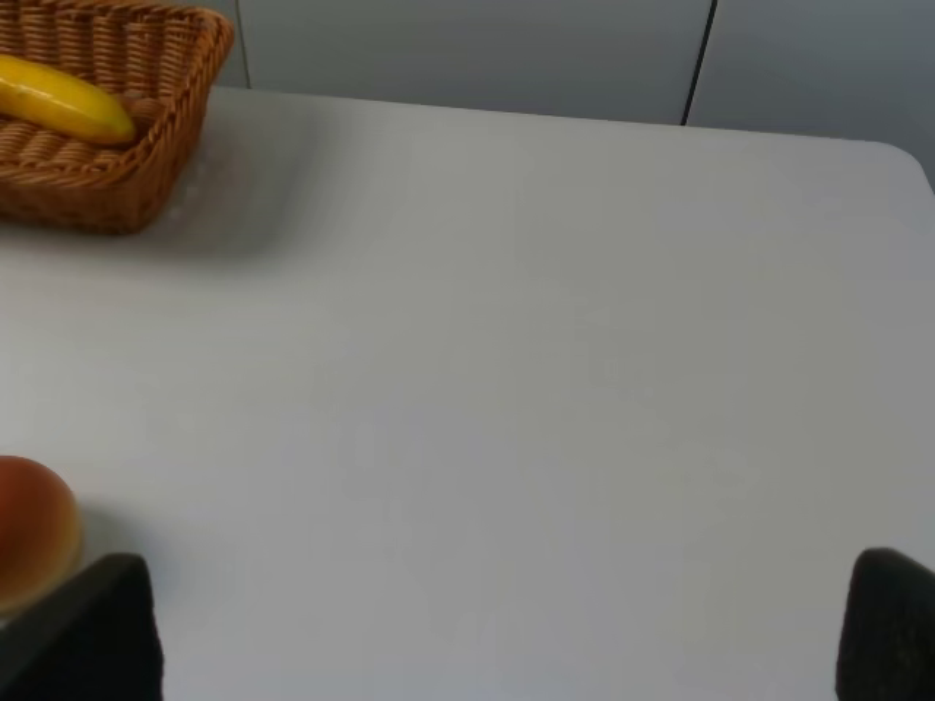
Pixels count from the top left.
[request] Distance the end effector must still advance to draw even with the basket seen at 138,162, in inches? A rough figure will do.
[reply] Approximately 16 inches
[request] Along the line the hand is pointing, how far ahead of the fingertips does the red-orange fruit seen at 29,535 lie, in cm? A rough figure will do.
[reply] Approximately 20 centimeters
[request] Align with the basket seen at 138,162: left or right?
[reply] Left
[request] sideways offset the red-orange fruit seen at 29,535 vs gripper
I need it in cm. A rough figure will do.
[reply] 17 centimeters to the left
